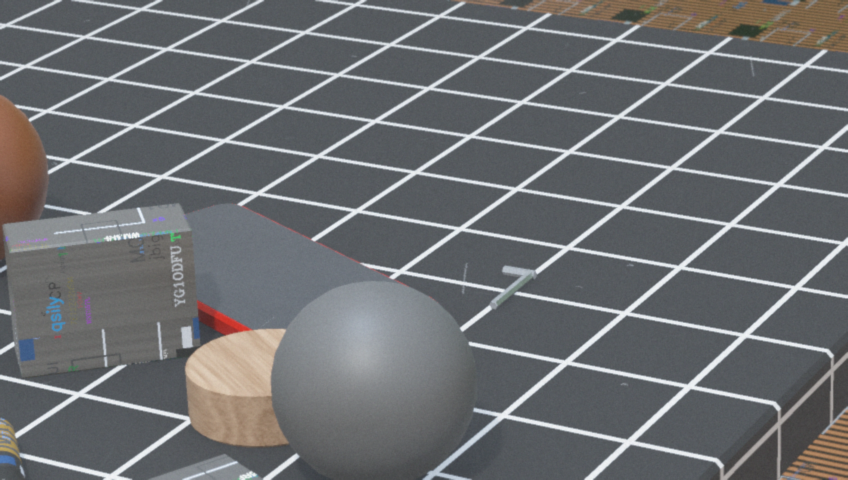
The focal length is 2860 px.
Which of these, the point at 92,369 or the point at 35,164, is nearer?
the point at 92,369

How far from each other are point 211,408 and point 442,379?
0.099 m

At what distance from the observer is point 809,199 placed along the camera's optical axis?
1149mm

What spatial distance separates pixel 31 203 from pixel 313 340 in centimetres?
22.7

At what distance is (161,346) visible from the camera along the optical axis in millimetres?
1025

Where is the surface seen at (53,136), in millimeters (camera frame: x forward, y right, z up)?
(1252, -162, 45)

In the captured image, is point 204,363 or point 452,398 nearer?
point 452,398

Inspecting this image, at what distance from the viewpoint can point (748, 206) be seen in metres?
1.144

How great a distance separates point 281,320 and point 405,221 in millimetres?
122

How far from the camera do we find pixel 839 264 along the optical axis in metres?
1.085

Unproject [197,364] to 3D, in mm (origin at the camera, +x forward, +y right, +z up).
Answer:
(973, -77, -42)

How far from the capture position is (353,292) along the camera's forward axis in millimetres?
909

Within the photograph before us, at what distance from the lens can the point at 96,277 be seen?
3.311 feet

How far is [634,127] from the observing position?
1.235 m

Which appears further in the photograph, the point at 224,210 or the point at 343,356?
the point at 224,210

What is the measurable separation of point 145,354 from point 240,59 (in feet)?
1.120

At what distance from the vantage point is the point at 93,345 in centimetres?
101.8
